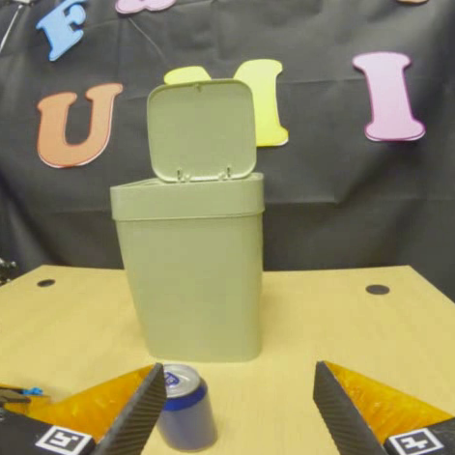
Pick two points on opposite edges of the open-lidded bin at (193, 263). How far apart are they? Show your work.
Actual span ≈ 19.2 cm
Edges: (114, 221), (262, 221)
Span in the image = 262 - 114 = 148 px
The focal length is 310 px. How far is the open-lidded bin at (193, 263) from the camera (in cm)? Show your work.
Depth = focal length · actual span / span in the image = 310 · 19.2 / 148 = 40.2 cm
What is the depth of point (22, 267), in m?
0.925
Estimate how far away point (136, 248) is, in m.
0.390
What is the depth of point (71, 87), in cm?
80.4
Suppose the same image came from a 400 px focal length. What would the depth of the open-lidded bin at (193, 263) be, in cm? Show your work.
Depth = focal length · actual span / span in the image = 400 · 19.2 / 148 = 51.9 cm
